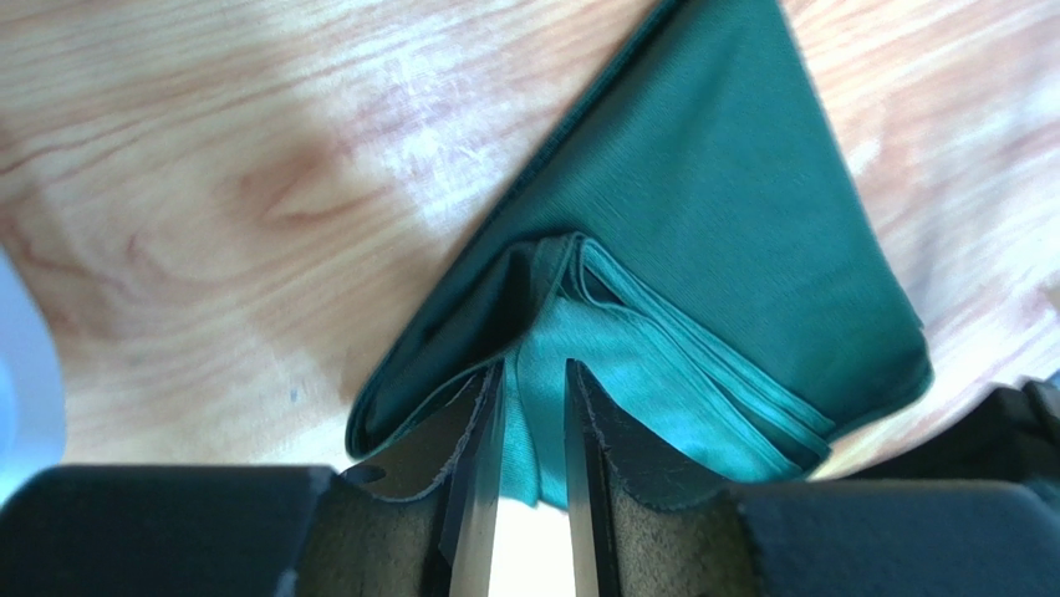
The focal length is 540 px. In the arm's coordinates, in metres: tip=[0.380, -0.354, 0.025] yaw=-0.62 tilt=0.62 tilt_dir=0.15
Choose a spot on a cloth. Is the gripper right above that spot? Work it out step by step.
Cloth: pixel (671, 261)
Where the gripper would land: (507, 339)
Offset right in the picture ≈ 0.062 m
Offset up in the picture ≈ 0.015 m
Picture right, in the arm's axes = (cos(yaw), sin(yaw)) = (cos(-0.62), sin(-0.62)) = (0.814, -0.581)
Picture up, in the arm's axes = (-sin(yaw), cos(yaw)) = (0.581, 0.814)
Move = offset right * picture right + offset up * picture up = 0.062 * (0.814, -0.581) + 0.015 * (0.581, 0.814) = (0.059, -0.024) m
Target = tip + move = (0.380, -0.354) + (0.059, -0.024) = (0.439, -0.378) m
Length of the move = sqrt(0.059^2 + (-0.024)^2) = 0.064 m
Lined up (within 0.02 m)? 0.064 >= 0.02, so no
